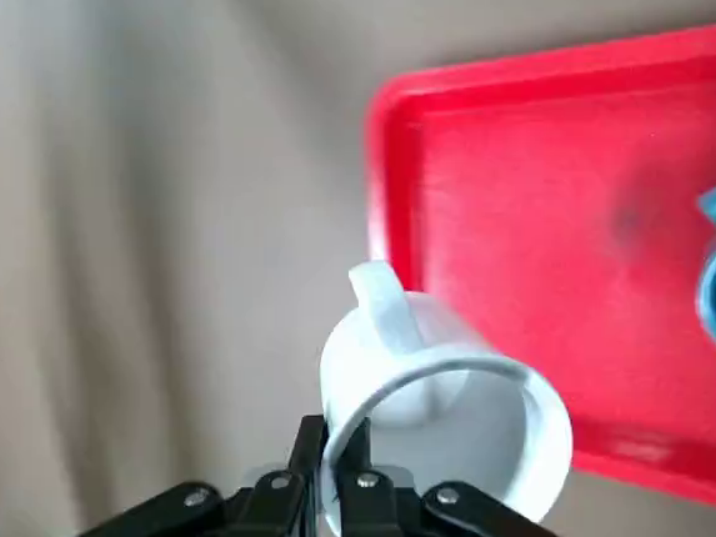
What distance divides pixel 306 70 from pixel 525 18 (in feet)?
0.580

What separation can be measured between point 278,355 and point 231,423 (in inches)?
5.18

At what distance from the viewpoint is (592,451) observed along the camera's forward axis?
0.316m

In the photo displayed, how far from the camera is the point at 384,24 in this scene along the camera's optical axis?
0.353 metres

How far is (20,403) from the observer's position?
89.7 cm

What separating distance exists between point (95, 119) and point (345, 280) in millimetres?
382

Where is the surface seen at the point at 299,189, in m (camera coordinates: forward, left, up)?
(0.431, 0.052, 0.070)

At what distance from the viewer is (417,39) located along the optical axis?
34.2 cm

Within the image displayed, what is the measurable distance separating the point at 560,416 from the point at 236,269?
0.404 m

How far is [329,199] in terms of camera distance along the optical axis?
415mm

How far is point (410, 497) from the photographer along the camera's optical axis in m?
0.109

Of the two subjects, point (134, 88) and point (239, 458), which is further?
point (239, 458)

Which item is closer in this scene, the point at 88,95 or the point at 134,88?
the point at 134,88

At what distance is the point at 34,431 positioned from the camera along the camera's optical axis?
89.3 cm

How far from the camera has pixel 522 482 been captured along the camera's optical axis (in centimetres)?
15.5

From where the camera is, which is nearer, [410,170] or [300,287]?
[410,170]

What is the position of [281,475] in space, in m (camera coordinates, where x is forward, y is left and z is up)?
(0.110, 0.017, -0.047)

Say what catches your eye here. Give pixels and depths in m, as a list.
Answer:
- white cup (395,344): 0.136 m
